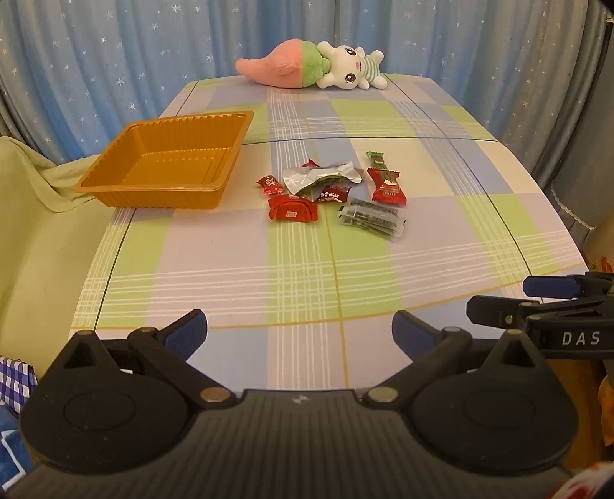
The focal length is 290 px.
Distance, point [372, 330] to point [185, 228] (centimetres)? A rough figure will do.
approx. 28 cm
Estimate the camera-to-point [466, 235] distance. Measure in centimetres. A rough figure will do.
approx. 36 cm
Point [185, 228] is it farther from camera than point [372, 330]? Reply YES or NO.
YES
